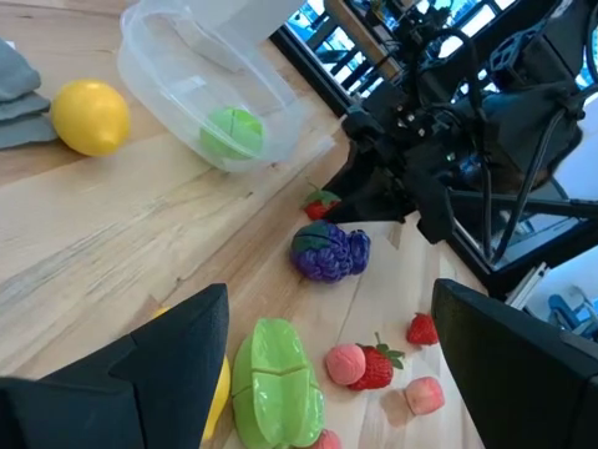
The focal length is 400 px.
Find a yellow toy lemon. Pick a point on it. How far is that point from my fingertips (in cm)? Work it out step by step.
Where the fingertips would meet: pixel (328, 299), depth ≈ 11.0 cm
Yellow toy lemon: pixel (90, 112), depth ≈ 23.0 cm
Forward = object depth − fingertip depth = 23.0 − 11.0 = 12.0 cm
Right of the fingertips ≈ -12.5 cm
Down from the fingertips ≈ -8.6 cm
Straight-line distance = √(forward² + right² + down²) = √(12.0² + (-12.5)² + (-8.6)²) = 19.3 cm
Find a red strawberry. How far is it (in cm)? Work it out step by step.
Location: (383, 359)
Edges: (357, 389), (388, 348)
Size in the image = √((388 − 357)² + (389 − 348)²) = 51 px
Actual size ≈ 4.0 cm
Depth = focal length × actual size ÷ size in the image = 400 × 4.0 ÷ 51 = 31.4 cm
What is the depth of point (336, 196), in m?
0.433
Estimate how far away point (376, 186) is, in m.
0.385
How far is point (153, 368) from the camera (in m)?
0.064
